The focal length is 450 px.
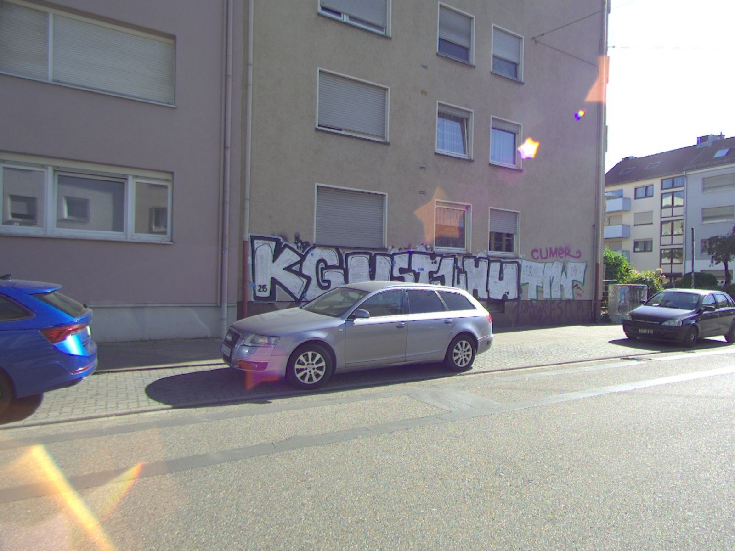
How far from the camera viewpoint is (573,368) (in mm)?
8037

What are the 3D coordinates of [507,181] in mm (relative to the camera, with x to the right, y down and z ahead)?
(4514, -2921, 14527)

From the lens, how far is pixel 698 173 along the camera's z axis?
42734 mm

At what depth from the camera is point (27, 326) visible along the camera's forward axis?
4906mm

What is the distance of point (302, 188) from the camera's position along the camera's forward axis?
11026 mm

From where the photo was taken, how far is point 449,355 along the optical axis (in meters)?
7.72

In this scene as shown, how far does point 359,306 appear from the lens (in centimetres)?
687

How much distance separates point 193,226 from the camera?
384 inches

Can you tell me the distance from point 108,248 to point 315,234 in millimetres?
4478

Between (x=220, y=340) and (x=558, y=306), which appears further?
(x=558, y=306)

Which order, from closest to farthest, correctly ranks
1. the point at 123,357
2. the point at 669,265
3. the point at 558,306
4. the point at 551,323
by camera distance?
the point at 123,357
the point at 551,323
the point at 558,306
the point at 669,265

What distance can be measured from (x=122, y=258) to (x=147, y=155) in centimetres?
208

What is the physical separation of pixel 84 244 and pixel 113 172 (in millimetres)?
1534

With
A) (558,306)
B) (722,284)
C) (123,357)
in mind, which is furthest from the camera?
(722,284)

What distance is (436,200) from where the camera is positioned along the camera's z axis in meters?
13.2

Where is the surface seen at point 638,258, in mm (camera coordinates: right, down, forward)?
(28792, -1767, 47623)

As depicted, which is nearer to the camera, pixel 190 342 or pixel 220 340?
pixel 220 340

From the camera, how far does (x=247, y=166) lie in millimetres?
10367

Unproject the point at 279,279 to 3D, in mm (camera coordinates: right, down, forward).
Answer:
(-2083, 89, 10776)

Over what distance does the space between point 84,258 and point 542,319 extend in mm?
13296

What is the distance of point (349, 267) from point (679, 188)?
4572cm

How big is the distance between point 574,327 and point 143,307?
12.1 meters
